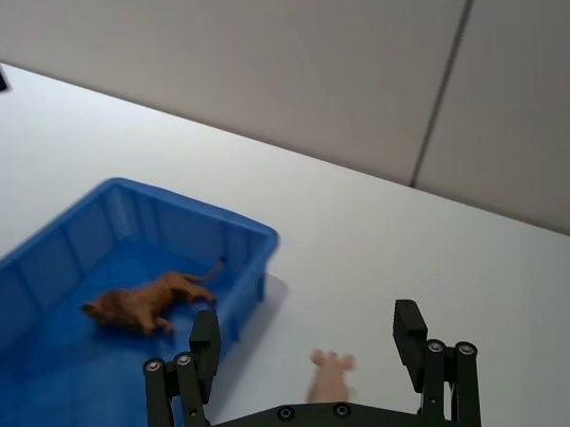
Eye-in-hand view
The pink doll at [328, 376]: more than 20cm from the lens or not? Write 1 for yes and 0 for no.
1
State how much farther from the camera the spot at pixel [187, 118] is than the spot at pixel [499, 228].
~17.0cm
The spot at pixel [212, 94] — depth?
~60.8cm
